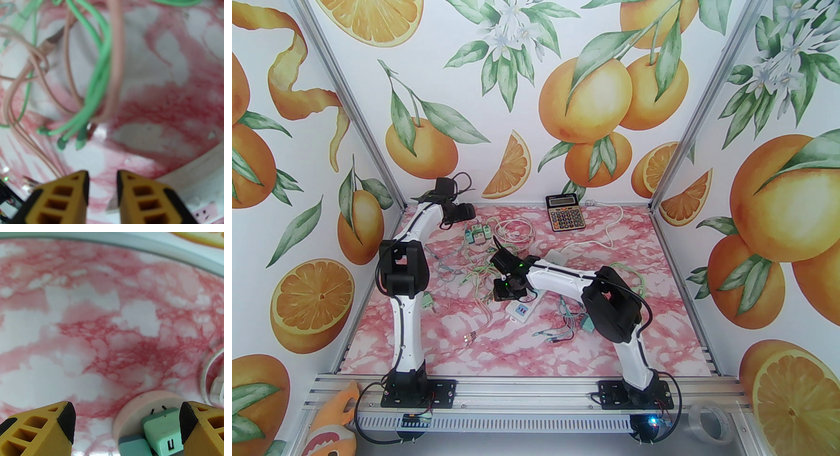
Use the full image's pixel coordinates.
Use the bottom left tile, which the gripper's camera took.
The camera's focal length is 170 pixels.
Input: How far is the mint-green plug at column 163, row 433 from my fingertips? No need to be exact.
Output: 5 cm
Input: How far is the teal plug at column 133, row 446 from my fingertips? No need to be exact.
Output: 6 cm
